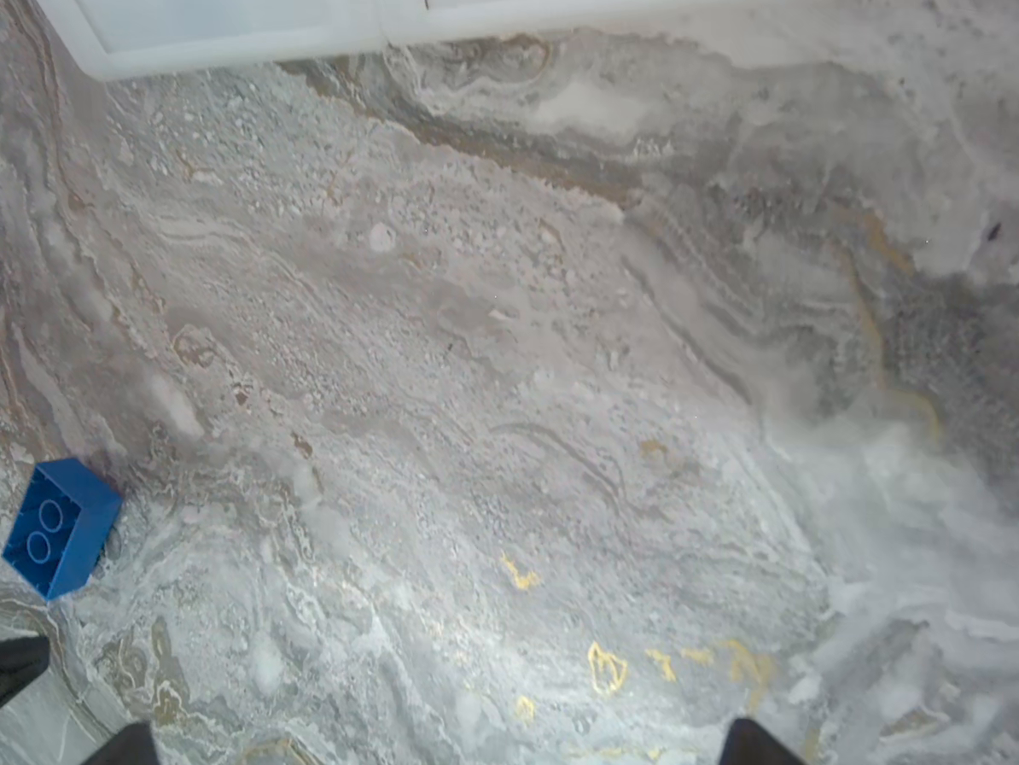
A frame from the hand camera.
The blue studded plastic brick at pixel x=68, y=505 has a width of 3.9 centimeters.
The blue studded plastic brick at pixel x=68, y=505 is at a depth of 24.9 centimeters.
